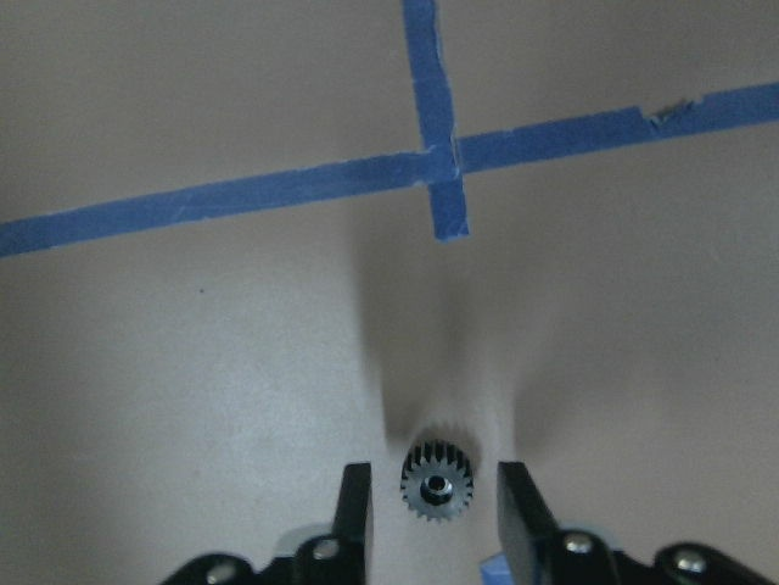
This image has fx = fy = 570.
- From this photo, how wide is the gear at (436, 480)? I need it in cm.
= 2.1
